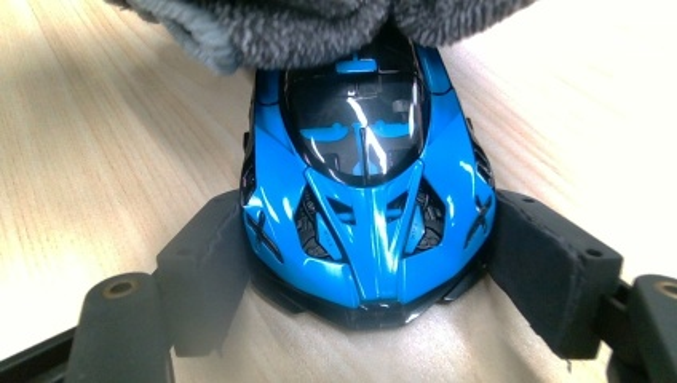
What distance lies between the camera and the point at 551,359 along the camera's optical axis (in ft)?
0.301

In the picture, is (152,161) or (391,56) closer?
(391,56)

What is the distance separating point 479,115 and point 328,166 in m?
0.081

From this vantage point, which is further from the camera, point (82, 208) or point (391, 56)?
point (82, 208)

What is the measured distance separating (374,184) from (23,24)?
19.6 centimetres

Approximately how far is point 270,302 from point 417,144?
0.058 meters

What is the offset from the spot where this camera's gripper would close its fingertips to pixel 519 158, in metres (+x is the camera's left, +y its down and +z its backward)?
(-0.057, -0.020, -0.011)

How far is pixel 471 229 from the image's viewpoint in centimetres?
7.9

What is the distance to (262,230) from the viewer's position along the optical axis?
0.079 metres

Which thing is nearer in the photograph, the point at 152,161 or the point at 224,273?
the point at 224,273

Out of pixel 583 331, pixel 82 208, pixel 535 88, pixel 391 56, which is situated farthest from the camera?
pixel 535 88

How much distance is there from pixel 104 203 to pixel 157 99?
4.8 centimetres

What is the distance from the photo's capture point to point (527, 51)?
0.152m

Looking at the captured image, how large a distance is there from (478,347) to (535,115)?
91mm

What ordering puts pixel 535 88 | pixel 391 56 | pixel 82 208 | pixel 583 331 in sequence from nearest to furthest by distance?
1. pixel 583 331
2. pixel 391 56
3. pixel 82 208
4. pixel 535 88

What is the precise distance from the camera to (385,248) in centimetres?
7.6

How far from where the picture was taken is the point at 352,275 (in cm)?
7.6

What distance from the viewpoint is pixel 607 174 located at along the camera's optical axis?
120 millimetres

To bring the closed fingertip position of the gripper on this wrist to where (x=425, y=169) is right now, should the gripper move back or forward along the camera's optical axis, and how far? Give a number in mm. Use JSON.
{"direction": "back", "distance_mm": 31}

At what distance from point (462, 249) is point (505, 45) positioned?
0.120 m

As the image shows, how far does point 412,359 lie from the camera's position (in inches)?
3.62

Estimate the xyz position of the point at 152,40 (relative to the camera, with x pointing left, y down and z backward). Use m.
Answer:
(0.085, -0.070, -0.158)

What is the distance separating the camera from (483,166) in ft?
0.277

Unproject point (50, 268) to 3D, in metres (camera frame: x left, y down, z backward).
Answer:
(0.088, 0.023, -0.105)

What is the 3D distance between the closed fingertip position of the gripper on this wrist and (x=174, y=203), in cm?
6.4

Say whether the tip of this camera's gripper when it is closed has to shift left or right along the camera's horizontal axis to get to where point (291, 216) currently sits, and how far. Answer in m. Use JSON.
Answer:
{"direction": "left", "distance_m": 0.019}

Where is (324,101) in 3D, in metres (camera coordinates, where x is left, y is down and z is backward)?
(0.003, -0.023, -0.086)
